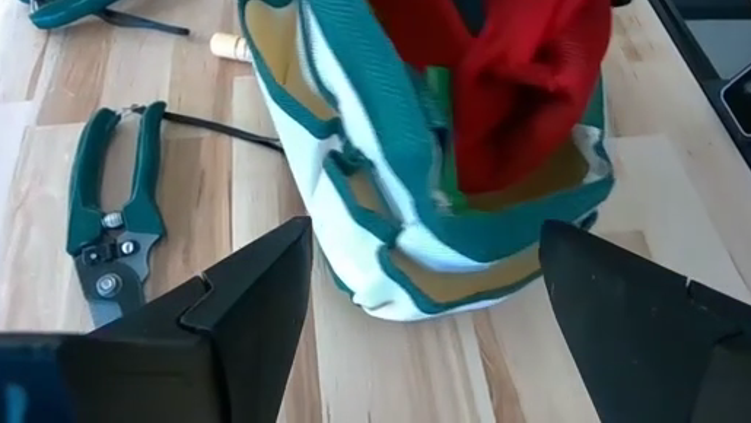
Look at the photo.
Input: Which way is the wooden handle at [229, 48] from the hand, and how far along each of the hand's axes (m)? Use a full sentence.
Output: I can touch the wooden handle at [229, 48] with my fingertips by moving 0.123m to the left, 0.017m up and 0.254m forward.
